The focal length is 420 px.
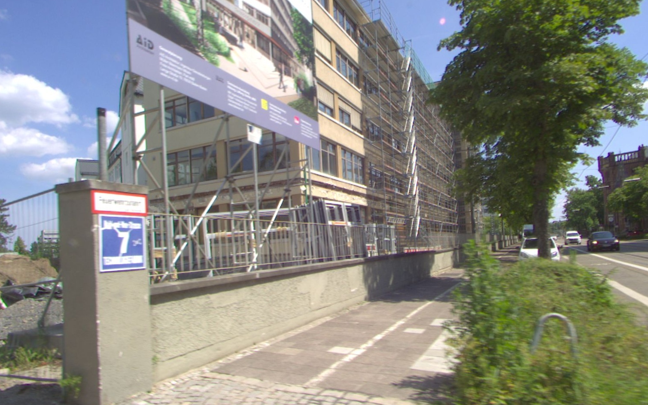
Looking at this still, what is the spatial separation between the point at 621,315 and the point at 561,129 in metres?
6.67

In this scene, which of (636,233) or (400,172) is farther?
(636,233)

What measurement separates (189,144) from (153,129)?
26200mm

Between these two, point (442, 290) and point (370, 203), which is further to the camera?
point (370, 203)

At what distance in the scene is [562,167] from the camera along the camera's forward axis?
1313 centimetres

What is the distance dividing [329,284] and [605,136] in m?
21.1

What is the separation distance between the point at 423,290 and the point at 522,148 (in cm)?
488

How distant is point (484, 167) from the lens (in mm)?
25046

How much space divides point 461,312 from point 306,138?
461 cm

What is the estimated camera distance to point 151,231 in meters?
4.49

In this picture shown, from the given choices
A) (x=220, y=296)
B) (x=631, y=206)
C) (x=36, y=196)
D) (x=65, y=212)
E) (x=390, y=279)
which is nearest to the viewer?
(x=65, y=212)

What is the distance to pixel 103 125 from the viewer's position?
161 inches

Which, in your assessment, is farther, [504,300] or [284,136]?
[284,136]

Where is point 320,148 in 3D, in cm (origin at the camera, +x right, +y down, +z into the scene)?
(-7, -116, 951)

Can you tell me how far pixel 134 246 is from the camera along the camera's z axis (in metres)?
4.03

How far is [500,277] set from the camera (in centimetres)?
433

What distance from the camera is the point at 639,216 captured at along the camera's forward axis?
227 ft

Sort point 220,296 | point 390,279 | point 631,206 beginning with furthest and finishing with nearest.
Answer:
1. point 631,206
2. point 390,279
3. point 220,296

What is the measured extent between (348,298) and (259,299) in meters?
3.18

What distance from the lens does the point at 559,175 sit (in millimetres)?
13214

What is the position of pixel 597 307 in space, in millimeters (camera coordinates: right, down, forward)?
(4104, 1514, 6195)

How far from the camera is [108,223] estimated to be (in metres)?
3.82

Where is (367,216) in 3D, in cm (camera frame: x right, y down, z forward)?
(379, 120, 3662)
